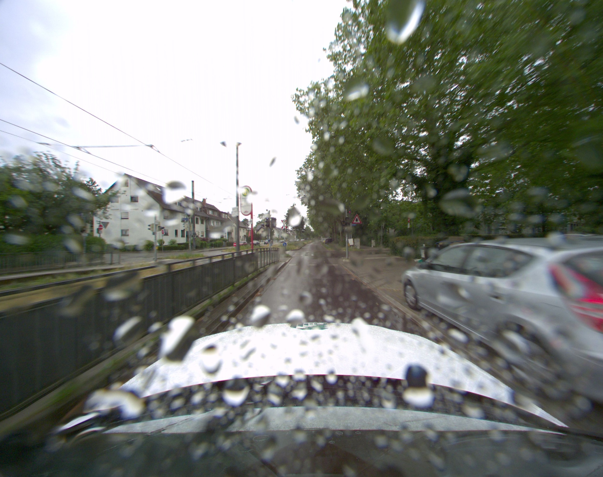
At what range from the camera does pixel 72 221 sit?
2250cm

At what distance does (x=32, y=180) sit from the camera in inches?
733

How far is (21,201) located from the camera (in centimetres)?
1464

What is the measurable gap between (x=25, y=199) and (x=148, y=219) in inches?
897

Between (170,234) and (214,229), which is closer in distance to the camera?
(170,234)

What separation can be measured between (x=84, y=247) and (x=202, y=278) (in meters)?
20.4

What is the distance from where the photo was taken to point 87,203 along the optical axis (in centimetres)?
1863

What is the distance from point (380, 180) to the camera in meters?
9.11

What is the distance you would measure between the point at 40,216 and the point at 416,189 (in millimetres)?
27606

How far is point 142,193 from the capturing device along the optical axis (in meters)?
36.6

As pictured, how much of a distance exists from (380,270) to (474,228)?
3598 centimetres

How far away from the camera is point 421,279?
4.38 m

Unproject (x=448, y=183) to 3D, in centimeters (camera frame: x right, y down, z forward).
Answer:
(779, -291, 1232)

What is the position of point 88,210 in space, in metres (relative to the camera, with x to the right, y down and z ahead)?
(-20.12, -2.43, 20.84)

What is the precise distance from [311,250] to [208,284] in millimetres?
25179

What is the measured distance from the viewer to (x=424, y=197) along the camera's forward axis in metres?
13.8

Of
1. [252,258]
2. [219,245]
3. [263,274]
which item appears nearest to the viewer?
[252,258]

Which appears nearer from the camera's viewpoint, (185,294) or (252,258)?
(185,294)

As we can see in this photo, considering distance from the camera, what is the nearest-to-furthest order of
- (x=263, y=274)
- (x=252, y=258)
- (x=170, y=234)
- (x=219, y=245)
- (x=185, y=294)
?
(x=185, y=294) → (x=252, y=258) → (x=263, y=274) → (x=170, y=234) → (x=219, y=245)

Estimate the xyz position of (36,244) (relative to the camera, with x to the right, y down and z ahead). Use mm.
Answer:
(-18587, 487, 15581)

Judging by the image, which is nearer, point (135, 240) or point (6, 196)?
point (6, 196)

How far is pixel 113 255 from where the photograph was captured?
1518cm

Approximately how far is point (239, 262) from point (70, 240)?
20133 mm
